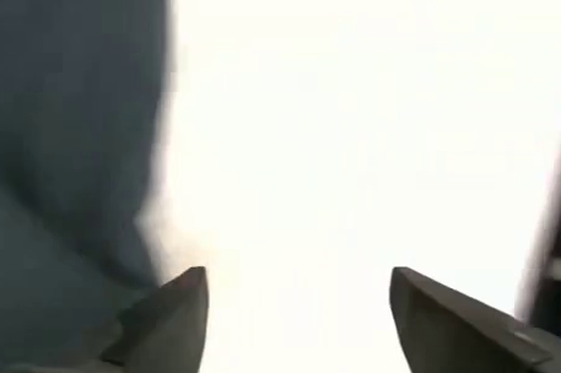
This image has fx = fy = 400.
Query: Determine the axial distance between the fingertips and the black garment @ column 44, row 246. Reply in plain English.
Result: Approximately 5.3 centimeters.
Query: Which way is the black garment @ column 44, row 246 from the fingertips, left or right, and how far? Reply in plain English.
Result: Maybe 10.0 centimeters to the left.
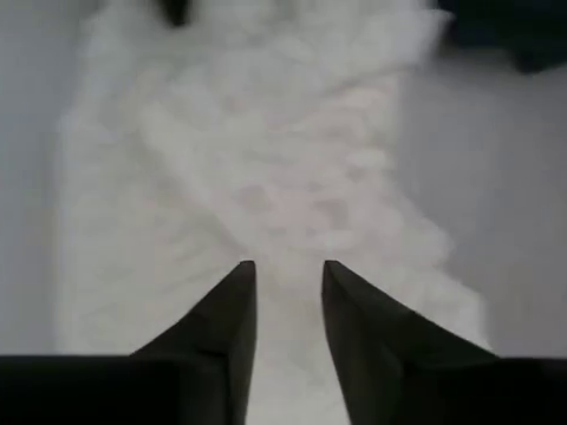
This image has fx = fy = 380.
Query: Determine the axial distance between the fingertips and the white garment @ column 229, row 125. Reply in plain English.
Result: Approximately 14.1 centimeters.
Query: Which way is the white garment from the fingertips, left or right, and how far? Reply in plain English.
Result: Maybe 2.4 centimeters to the left.
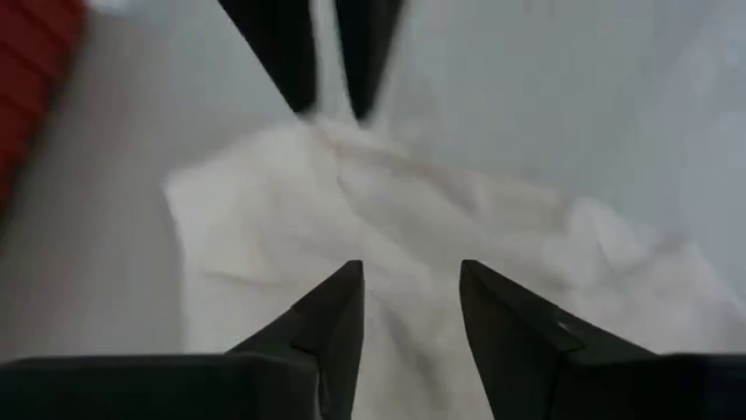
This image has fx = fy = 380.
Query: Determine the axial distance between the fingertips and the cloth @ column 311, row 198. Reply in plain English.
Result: Approximately 10.5 centimeters.
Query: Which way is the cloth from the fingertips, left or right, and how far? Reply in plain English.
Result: Maybe 4.7 centimeters to the left.
